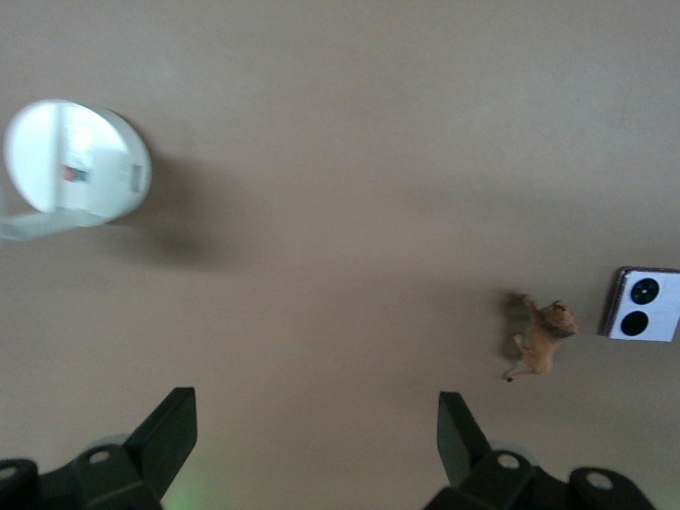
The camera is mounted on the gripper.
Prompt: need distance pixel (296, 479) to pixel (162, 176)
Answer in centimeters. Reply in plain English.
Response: distance from pixel (296, 479) to pixel (162, 176) is roughly 41.8cm

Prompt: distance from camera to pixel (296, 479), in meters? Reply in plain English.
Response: The camera sees pixel (296, 479) at a depth of 0.547m.

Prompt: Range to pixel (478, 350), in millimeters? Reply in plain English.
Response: Pixel (478, 350) appears at a camera distance of 491mm.

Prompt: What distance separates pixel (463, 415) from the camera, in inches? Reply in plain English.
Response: Pixel (463, 415) appears at a camera distance of 5.1in.

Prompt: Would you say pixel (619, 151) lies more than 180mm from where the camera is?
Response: yes

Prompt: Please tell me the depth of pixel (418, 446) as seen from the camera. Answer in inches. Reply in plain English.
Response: In camera coordinates, pixel (418, 446) has a depth of 20.9in.

